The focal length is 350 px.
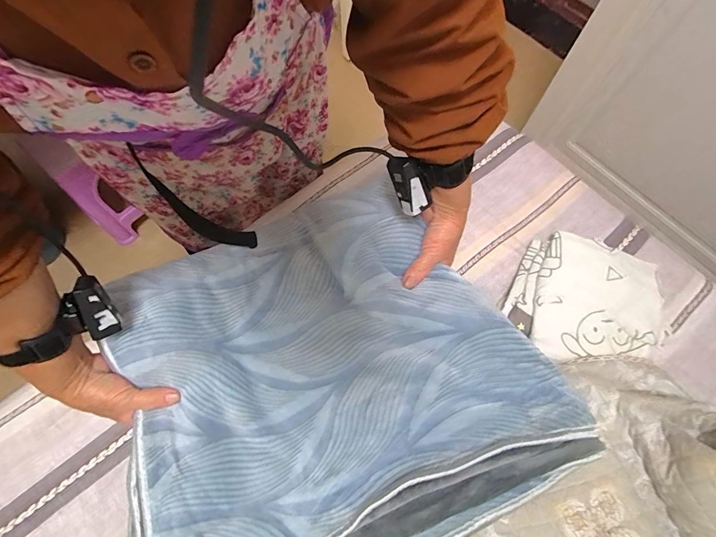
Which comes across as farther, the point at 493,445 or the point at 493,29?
the point at 493,445

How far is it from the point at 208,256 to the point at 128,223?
0.827 metres

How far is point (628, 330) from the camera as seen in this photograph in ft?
1.686

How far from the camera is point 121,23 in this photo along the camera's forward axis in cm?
16.4

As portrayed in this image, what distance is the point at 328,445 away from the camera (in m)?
0.425

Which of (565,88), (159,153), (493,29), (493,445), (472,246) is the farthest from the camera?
(565,88)

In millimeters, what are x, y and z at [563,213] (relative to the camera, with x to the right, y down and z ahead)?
(370, -99, 632)

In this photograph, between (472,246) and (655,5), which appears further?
(655,5)

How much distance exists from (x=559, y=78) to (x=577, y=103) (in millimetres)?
85

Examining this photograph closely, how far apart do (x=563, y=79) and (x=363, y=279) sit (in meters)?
0.940

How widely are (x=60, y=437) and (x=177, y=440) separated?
250 millimetres

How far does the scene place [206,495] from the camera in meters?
0.404

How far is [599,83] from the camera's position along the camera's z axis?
91.9 cm

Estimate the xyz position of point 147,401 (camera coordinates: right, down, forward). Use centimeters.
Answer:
(-25.7, 16.2, 42.9)

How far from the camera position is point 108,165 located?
0.513 meters

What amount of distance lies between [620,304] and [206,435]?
1.968ft

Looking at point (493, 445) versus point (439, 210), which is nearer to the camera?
point (493, 445)

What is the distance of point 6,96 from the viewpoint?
0.209 metres

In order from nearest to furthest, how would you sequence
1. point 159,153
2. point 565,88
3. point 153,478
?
1. point 153,478
2. point 159,153
3. point 565,88

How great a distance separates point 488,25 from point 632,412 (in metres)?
0.462

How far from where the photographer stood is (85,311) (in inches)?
14.80

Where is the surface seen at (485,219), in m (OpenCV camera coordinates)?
(0.237, -0.091, 0.651)

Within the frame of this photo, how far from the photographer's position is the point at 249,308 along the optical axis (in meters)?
0.474
